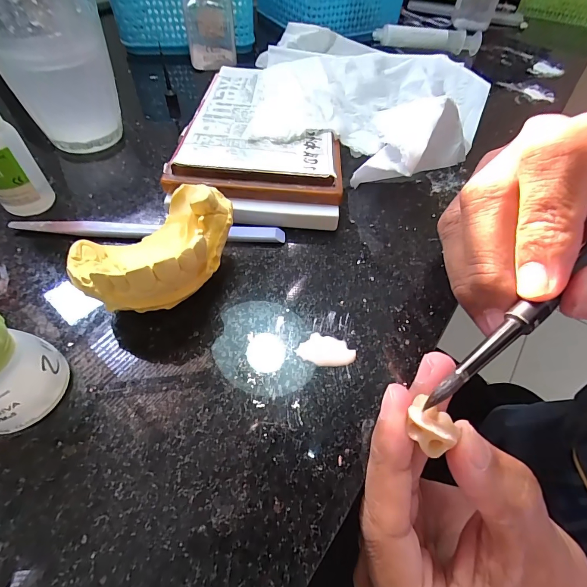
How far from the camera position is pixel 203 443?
120 millimetres

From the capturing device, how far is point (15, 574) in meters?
0.096

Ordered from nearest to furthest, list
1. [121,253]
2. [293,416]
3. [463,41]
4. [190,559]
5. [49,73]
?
[190,559]
[293,416]
[121,253]
[49,73]
[463,41]

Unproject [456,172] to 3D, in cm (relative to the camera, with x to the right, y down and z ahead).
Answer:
(11.0, -8.2, 22.9)

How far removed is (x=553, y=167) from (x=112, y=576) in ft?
0.564

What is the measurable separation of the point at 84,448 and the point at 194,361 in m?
0.046

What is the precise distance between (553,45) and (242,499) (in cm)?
63.2

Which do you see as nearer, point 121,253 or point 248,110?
point 121,253

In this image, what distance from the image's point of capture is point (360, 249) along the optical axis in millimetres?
182

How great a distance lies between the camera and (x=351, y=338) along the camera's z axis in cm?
14.9

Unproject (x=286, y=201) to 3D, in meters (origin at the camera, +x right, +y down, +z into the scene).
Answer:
(-0.004, -0.050, 0.184)

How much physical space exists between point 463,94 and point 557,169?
0.202 m

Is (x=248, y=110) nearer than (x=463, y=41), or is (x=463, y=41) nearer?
(x=248, y=110)

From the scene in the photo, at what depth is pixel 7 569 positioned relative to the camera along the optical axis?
0.318 feet

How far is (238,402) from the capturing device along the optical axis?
0.424 feet

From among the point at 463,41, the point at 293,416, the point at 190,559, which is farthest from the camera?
the point at 463,41

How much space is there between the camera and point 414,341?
14.9cm

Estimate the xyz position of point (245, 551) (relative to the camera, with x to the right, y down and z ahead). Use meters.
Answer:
(-0.015, 0.077, 0.102)

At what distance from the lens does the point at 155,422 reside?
123mm

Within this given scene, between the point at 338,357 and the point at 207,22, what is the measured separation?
33.1cm

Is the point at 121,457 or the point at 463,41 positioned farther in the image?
the point at 463,41

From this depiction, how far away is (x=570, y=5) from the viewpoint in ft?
1.623

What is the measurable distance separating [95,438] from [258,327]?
7.2 centimetres
